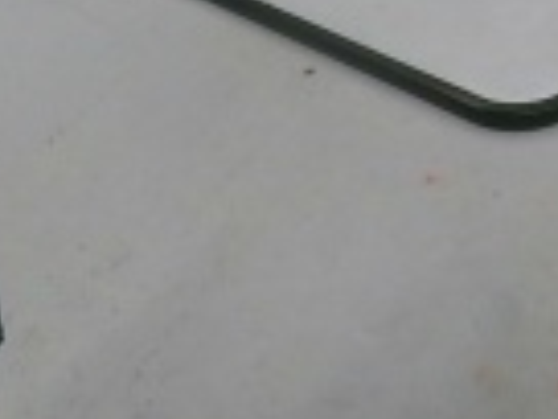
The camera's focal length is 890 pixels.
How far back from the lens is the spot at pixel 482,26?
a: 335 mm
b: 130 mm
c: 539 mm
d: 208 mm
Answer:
d
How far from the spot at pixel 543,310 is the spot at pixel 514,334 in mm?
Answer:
7 mm
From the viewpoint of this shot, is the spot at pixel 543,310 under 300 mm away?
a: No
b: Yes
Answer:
b
